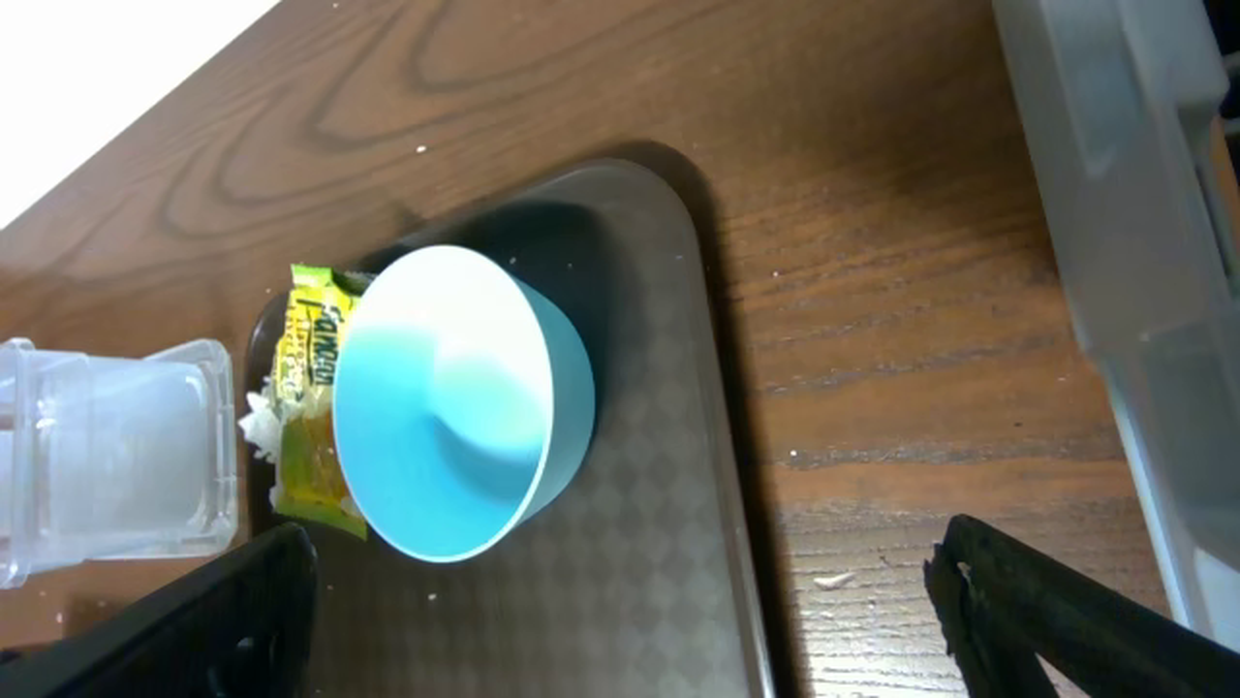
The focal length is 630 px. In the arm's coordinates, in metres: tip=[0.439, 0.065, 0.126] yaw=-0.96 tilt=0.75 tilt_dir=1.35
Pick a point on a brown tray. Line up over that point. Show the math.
Brown tray: pixel (605, 607)
Spot straight below the gripper: (832, 485)
Offset right in the image ≈ -0.088 m
Offset up in the image ≈ -0.054 m
Image right, in the arm's axes = (cos(yaw), sin(yaw)) = (cos(-0.96), sin(-0.96)) = (0.574, -0.819)
Image up, in the arm's axes = (-sin(yaw), cos(yaw)) = (0.819, 0.574)
Move = offset right × image right + offset up × image up = -0.088 × (0.574, -0.819) + (-0.054) × (0.819, 0.574) = (-0.095, 0.041) m
New position = tip + move = (0.439, 0.065) + (-0.095, 0.041) = (0.344, 0.106) m
Length of the move = √((-0.095)² + 0.041²) = 0.103 m
Lined up to begin with (within 0.02 m)? 0.103 ≥ 0.02, so no
